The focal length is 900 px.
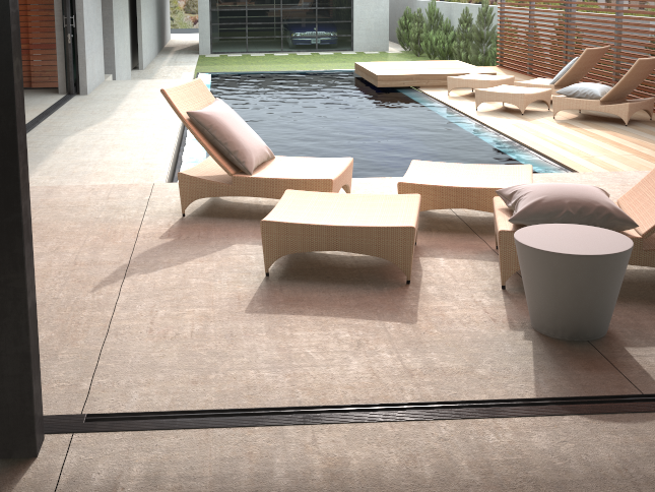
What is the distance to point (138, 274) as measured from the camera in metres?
4.63

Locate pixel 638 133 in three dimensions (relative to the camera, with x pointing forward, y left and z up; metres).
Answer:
(10.55, -3.56, 1.30)

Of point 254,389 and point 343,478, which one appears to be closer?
point 343,478

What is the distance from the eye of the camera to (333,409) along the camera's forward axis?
3.20 meters

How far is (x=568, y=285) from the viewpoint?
3752 millimetres

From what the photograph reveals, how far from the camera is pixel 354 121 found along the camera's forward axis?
38.0 ft

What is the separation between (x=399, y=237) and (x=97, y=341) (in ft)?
5.05

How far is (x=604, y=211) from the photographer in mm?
4366

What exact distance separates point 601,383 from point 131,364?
178cm

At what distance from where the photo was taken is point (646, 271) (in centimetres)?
475

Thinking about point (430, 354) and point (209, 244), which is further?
point (209, 244)

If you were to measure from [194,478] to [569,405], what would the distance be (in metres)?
1.33

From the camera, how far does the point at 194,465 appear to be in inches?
112

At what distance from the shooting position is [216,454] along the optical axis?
9.50 ft

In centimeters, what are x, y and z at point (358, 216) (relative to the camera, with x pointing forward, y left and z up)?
(472, -16, 16)

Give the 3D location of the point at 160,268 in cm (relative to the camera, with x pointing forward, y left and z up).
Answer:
(473, 88, -12)

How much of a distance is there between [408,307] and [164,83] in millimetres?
12606

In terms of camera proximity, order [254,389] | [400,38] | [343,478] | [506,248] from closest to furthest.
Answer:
1. [343,478]
2. [254,389]
3. [506,248]
4. [400,38]

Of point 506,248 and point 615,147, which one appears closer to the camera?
point 506,248

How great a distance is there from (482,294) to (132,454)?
2073 millimetres

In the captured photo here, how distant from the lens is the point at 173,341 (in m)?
3.81

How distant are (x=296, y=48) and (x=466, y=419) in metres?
29.5

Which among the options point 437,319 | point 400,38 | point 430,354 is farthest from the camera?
point 400,38
